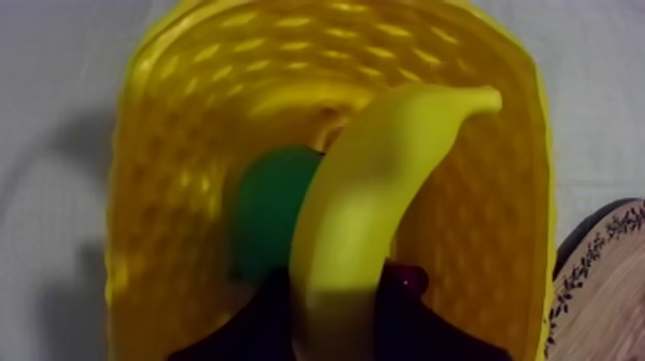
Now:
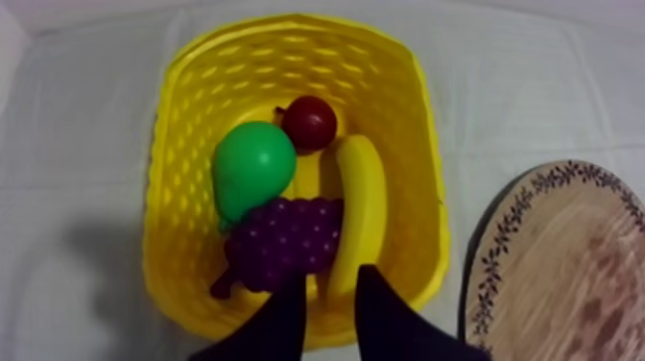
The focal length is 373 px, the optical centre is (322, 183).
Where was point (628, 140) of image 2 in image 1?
out of view
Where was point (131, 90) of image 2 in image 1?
[105, 52]
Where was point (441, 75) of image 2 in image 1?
hidden
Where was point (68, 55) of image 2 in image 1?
[32, 0]
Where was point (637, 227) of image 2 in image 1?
out of view
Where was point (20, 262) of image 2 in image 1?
out of view
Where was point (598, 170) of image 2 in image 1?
out of view
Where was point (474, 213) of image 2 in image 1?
hidden
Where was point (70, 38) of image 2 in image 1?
out of view
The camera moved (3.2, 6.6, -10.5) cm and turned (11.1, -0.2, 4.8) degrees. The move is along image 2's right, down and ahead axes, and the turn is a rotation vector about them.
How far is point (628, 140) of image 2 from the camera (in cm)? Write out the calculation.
Same point in image 1: out of view, so can't triangulate
Depth by eye ≈ 40.7 cm
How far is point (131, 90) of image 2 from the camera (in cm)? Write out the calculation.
Same point in image 1: (105, 52)
Lens distortion: too large to triangulate
Depth by eye ≈ 38.3 cm
